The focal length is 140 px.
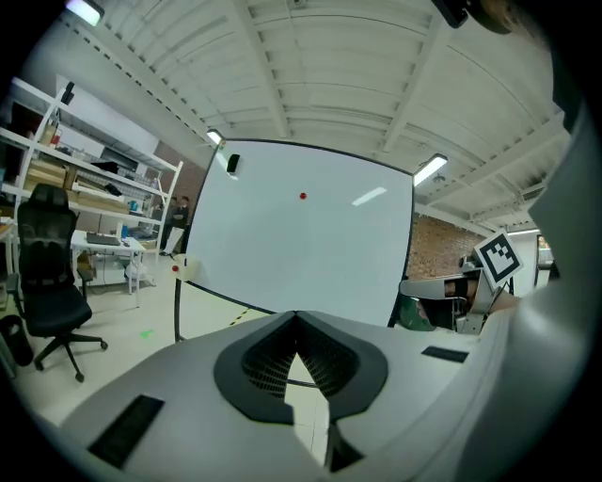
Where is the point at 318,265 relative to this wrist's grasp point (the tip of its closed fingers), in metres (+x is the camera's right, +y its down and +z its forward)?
(0.079, 0.066, 0.537)

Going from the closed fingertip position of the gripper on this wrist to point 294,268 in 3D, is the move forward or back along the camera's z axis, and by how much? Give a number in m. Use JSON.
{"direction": "forward", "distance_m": 0.540}

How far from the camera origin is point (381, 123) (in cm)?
142.9

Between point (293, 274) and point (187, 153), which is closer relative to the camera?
point (293, 274)

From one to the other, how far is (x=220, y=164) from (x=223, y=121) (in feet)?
7.020

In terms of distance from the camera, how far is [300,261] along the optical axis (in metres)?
0.652

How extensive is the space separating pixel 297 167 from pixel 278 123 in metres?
1.629

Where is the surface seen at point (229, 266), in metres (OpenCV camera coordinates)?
(-0.354, 0.139, 0.664)

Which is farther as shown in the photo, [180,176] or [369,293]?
[180,176]

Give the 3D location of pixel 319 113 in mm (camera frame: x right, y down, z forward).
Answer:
(269, -1719, 1553)

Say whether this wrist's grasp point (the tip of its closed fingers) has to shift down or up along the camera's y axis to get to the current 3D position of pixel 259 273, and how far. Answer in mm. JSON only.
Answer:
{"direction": "down", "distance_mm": 110}

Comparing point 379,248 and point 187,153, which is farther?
point 187,153

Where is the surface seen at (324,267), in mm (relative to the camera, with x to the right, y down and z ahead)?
(113, 133, 645)

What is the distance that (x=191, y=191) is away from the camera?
2937 millimetres

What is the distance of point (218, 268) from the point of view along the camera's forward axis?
0.666 metres

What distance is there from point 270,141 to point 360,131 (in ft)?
5.813

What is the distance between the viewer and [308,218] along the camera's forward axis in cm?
66.6

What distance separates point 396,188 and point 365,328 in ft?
2.765

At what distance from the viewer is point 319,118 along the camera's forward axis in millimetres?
1645

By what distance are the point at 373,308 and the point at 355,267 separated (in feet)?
0.773

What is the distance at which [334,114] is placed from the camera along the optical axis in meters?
1.515

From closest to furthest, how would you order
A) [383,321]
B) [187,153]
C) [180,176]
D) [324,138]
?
[383,321] → [324,138] → [187,153] → [180,176]

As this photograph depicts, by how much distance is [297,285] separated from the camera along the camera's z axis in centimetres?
64.3

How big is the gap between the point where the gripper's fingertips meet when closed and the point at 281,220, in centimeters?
58.5

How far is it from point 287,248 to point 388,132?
2086 millimetres

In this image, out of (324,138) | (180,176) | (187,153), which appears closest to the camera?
(324,138)

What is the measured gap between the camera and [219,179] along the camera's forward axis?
70.3cm
